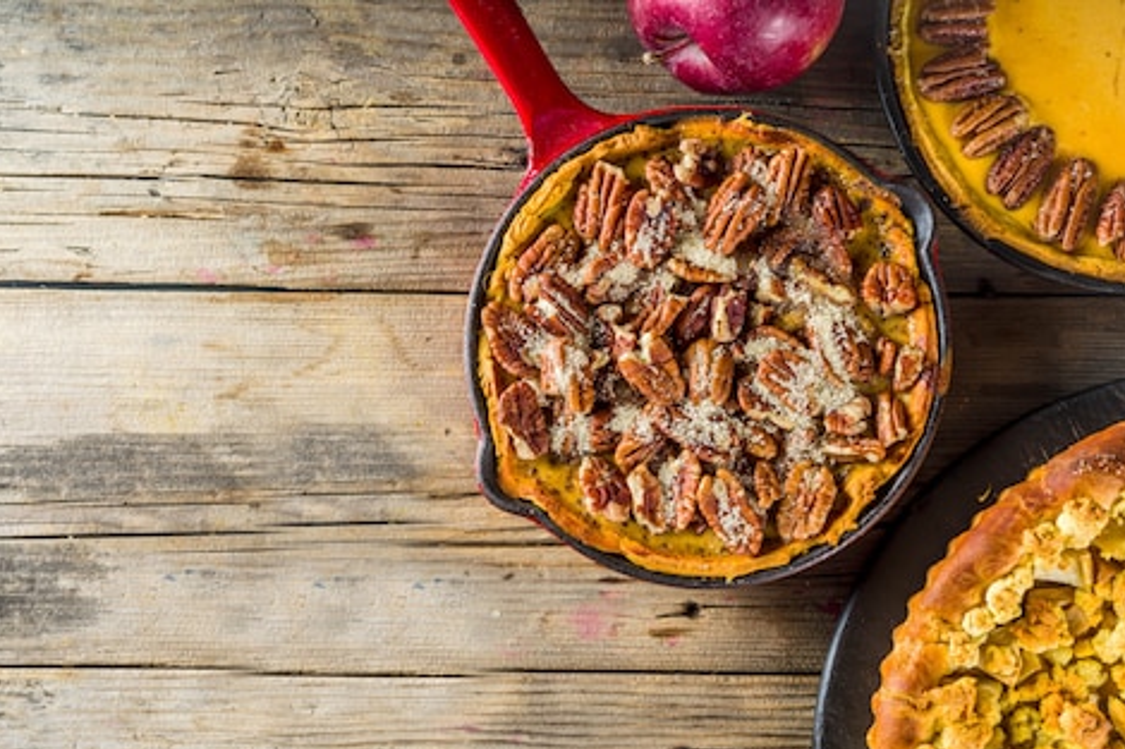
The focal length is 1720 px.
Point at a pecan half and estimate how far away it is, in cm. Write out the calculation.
Pixel: (1068, 204)
Opposite edges: (1054, 240), (1085, 161)
Size in pixels = √((1085 − 1054)² + (240 − 161)²) = 85 px
Actual size ≈ 3.1 cm
Distance = focal length × actual size / size in pixels = 1720 × 3.1 / 85 = 62.7 cm
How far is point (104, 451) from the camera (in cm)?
68.5
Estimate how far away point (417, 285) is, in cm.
68.3
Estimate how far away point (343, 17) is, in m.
0.68
